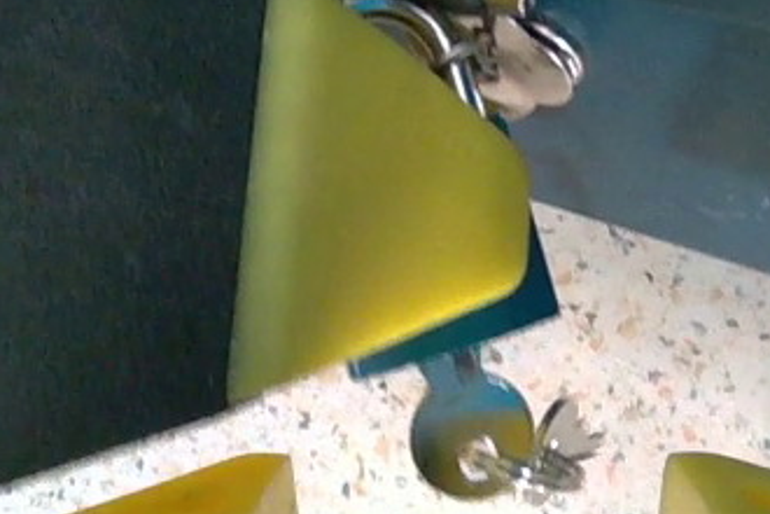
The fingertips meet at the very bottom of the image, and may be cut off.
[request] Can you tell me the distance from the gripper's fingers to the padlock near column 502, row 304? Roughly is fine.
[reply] 2 centimetres
